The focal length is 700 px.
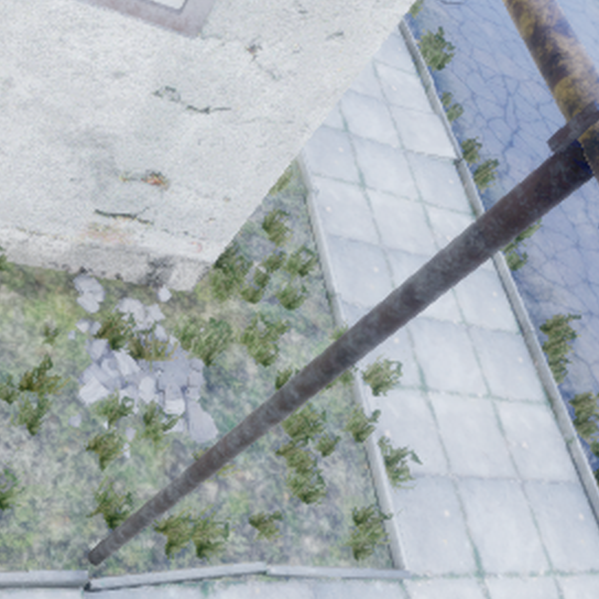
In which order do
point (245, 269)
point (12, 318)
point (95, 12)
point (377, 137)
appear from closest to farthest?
1. point (95, 12)
2. point (12, 318)
3. point (245, 269)
4. point (377, 137)

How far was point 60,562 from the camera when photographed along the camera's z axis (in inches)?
194

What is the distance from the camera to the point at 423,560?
6787 mm

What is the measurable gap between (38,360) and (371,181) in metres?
5.57

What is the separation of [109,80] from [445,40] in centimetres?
1032

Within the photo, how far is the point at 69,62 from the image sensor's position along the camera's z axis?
4488 mm

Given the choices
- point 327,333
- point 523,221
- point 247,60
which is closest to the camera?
point 523,221

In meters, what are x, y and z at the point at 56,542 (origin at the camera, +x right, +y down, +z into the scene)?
(-1.82, 1.81, 4.98)

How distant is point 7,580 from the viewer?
14.8 ft

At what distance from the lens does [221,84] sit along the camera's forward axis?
492 centimetres

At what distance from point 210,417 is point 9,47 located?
3490 millimetres

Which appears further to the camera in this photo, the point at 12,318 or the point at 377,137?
the point at 377,137

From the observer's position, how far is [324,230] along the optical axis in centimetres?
871

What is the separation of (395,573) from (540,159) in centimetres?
878

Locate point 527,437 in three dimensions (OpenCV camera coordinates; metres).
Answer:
(2.58, 1.62, 8.62)

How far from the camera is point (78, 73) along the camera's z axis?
15.0 ft

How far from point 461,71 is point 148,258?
883 centimetres

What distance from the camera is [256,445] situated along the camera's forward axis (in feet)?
21.1

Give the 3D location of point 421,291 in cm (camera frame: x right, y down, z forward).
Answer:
(40, -2, 253)

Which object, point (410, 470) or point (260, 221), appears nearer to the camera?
point (410, 470)

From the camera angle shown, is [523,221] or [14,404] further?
[14,404]

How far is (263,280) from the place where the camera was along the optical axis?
752 centimetres

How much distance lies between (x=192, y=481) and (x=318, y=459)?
121 inches
